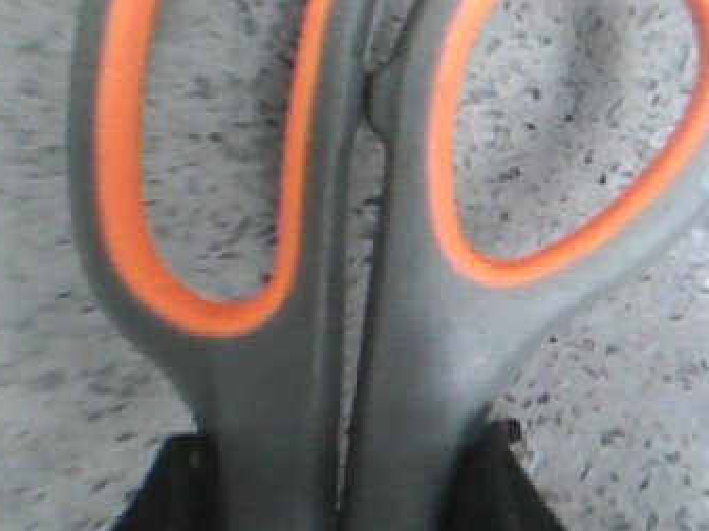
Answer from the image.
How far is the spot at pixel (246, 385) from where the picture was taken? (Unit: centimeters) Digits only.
11.2
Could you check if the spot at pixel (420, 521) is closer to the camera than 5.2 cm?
No.
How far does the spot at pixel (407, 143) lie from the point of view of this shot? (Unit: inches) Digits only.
4.3
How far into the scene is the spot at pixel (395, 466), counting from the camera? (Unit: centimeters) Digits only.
10.9
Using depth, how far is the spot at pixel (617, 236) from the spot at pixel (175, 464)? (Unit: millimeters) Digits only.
52
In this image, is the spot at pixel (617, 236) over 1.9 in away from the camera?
Yes.
